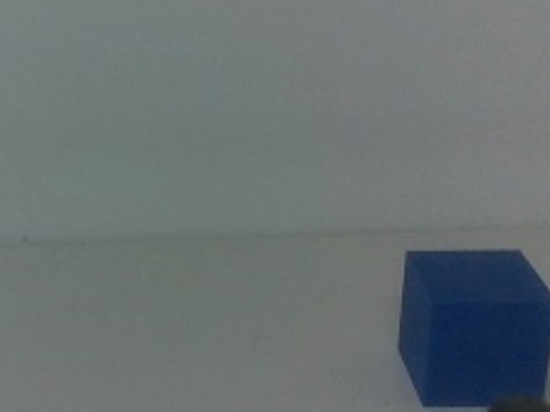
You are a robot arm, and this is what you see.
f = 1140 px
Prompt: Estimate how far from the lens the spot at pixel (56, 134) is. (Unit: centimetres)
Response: 61.6

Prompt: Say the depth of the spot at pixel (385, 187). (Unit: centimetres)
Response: 65.9

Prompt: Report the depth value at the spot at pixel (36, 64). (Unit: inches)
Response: 23.6

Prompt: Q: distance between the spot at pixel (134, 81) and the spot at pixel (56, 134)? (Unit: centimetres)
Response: 5.2

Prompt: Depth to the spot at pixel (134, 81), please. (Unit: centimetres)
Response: 61.1

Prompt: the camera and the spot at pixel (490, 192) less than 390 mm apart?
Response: no

